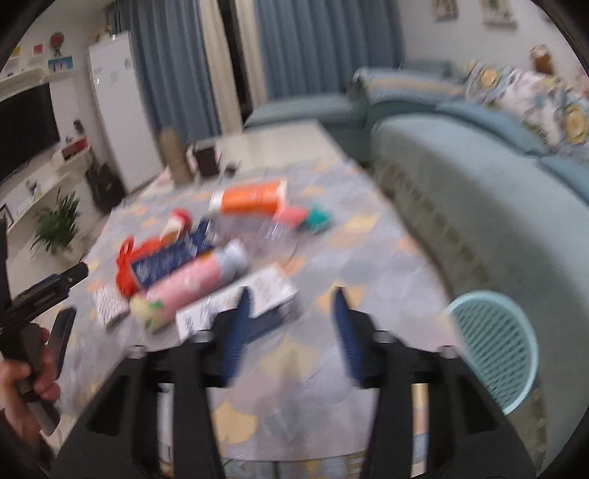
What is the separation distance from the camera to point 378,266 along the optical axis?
0.279 metres

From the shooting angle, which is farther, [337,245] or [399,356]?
[337,245]

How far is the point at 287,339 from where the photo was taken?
0.726 ft

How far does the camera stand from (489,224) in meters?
0.403

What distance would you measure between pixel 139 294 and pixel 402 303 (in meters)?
0.313

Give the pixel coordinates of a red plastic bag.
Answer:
[127, 265]

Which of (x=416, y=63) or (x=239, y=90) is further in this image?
(x=239, y=90)

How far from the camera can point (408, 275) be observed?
259 mm

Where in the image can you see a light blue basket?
(493, 349)

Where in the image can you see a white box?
(257, 290)

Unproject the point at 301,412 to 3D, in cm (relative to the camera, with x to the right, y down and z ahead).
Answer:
(0.7, 15.3, 15.9)

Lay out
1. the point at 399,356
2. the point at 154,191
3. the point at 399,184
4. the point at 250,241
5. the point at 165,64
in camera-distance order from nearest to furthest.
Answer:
the point at 399,356 < the point at 250,241 < the point at 154,191 < the point at 399,184 < the point at 165,64

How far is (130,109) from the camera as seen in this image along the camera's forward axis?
4.849 ft

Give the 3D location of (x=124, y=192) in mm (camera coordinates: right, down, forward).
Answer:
(-1771, -488, 1860)

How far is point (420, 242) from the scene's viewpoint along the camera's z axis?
0.817m

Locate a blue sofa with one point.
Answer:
[496,206]

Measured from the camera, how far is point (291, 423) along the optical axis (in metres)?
0.151

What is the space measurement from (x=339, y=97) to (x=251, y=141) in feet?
3.779

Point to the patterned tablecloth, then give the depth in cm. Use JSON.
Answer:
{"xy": [368, 251], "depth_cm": 30.4}

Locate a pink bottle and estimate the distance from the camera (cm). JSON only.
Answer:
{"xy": [191, 283], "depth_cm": 25.1}

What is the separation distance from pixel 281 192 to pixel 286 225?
0.067m

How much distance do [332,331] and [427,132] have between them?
832mm

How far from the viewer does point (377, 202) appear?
39.0cm
